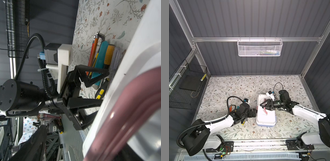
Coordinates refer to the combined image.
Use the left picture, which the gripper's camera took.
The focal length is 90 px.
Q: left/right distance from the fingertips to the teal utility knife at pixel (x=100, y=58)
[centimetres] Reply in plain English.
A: Should be 8.7 cm to the right.
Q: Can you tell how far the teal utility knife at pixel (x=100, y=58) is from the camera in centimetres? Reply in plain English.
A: Somewhere near 30.4 cm.
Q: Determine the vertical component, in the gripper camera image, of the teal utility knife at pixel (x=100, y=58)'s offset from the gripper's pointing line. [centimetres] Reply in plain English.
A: Just 0.7 cm up.
